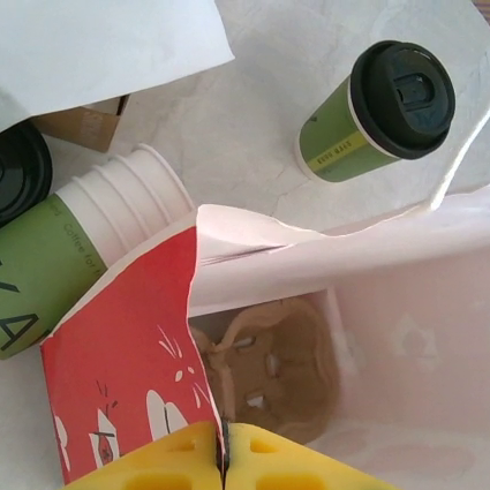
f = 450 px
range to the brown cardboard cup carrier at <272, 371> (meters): 0.350
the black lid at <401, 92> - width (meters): 0.084
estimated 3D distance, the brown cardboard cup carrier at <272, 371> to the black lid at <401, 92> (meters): 0.224
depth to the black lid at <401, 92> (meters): 0.317
